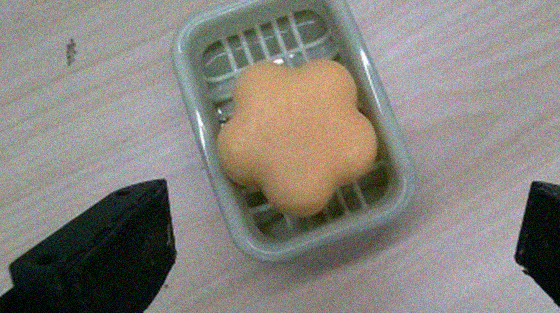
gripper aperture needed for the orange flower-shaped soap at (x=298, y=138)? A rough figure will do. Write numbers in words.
Six centimetres
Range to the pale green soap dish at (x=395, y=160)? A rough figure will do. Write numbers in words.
Sixteen centimetres
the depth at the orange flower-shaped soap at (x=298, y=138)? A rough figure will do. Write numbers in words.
Fourteen centimetres
